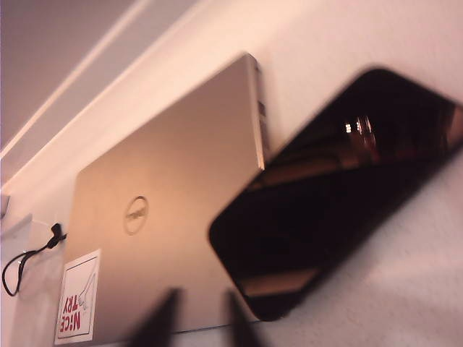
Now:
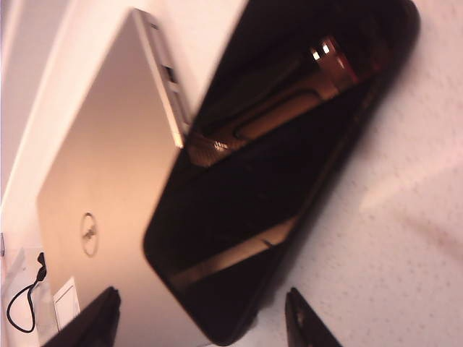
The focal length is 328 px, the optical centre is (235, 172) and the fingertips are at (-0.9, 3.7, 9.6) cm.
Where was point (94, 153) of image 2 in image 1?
[166, 150]
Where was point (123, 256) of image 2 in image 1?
[169, 239]
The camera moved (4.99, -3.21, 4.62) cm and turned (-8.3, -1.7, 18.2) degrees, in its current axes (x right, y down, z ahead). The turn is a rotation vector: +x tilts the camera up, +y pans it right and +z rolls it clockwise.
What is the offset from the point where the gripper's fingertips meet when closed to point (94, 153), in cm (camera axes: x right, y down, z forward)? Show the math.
Same point in image 1: (166, 150)
Lens distortion: small
With the camera's turn undone = (166, 150) rotated by (8.3, 1.7, -18.2) degrees = (164, 124)
Disparity in x = 164 - 94 = 70 px
Pixels from centre = 164 - 235 = -71 px
Depth = (focal length * move right - pixels from centre * move ahead) / disparity = (328 * 4.99 - (-71) * 4.62) / 70 = (1636.72 - (-328.02)) / 70 = 1964.74 / 70 = 28.1 cm
Right of the camera = (x - centre x) * depth / focal length = (94 - 235) * 28.1 / 328 = -12.1 cm
Down from the camera = (y - centre y) * depth / focal length = (153 - 172) * 28.1 / 328 = -1.6 cm
From the fingertips = (right, down, depth) - fingertips = (-12.1, -1.6, 28.1) - (-0.9, 3.7, 9.6) = (-11.2, -5.3, 18.5) cm
Between the fingers? no
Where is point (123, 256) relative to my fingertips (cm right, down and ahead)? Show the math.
Same point in image 1: (169, 239)
Lens distortion: small
With the camera's turn undone = (169, 239) rotated by (8.3, 1.7, -18.2) degrees = (196, 206)
Disparity in x = 196 - 123 = 73 px
Pixels from centre = 196 - 235 = -39 px
Depth = (focal length * move right - pixels from centre * move ahead) / disparity = (328 * 4.99 - (-39) * 4.62) / 73 = (1636.72 - (-180.18)) / 73 = 1816.9 / 73 = 24.9 cm
Right of the camera = (x - centre x) * depth / focal length = (123 - 235) * 24.9 / 328 = -8.5 cm
Down from the camera = (y - centre y) * depth / focal length = (256 - 172) * 24.9 / 328 = 6.4 cm
From the fingertips = (right, down, depth) - fingertips = (-8.5, 6.4, 24.9) - (-0.9, 3.7, 9.6) = (-7.6, 2.7, 15.3) cm
Between the fingers? no
